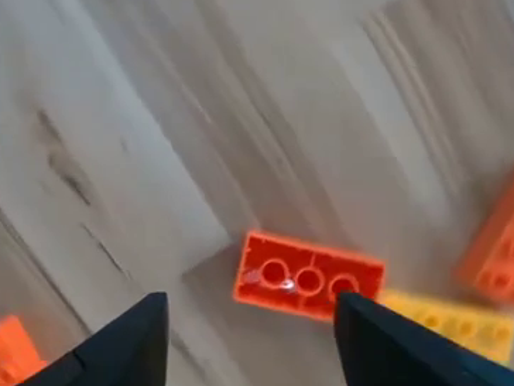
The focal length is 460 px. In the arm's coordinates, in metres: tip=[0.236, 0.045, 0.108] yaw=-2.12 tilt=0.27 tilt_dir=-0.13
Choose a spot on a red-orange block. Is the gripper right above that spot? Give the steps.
Red-orange block: pixel (308, 276)
Where the gripper would land: (261, 247)
Gap right in the image ≈ 0.022 m
Gap up in the image ≈ -0.013 m
Image right, in the arm's axes = (cos(yaw), sin(yaw)) = (cos(-2.12), sin(-2.12)) = (-0.522, -0.853)
Image up, in the arm's axes = (-sin(yaw), cos(yaw)) = (0.853, -0.522)
Move = gap right × image right + gap up × image up = 0.022 × (-0.522, -0.853) + (-0.013) × (0.853, -0.522) = (-0.023, -0.012) m
Goal = tip + move = (0.236, 0.045) + (-0.023, -0.012) = (0.213, 0.033) m
Length of the move = √((-0.023)² + (-0.012)²) = 0.026 m
Lined up (within 0.02 m)? 0.026 ≥ 0.02, so no
